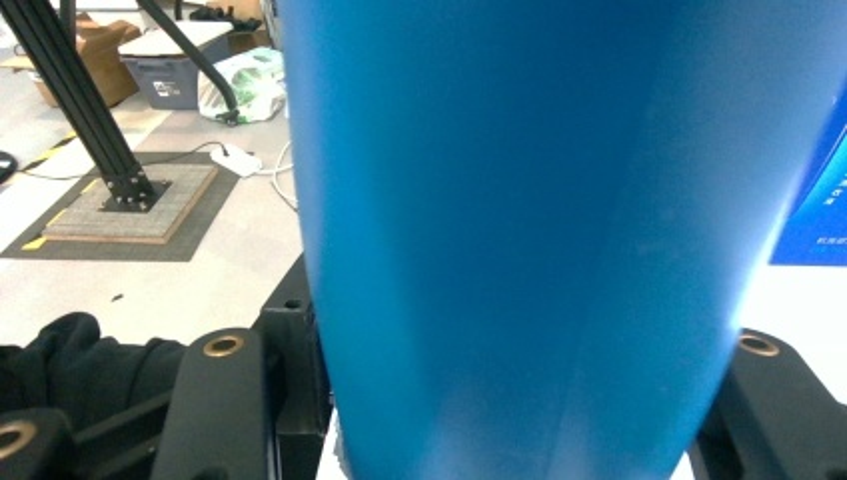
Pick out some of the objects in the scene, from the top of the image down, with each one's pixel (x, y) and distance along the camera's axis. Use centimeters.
black metal stand: [36, 27]; 114.3 cm
cardboard box: [238, 43]; 233.8 cm
cardboard box: [96, 47]; 207.6 cm
white plastic bag: [256, 79]; 205.8 cm
gray plastic bin: [168, 83]; 207.2 cm
white power strip: [234, 159]; 175.2 cm
blue box: [816, 229]; 30.1 cm

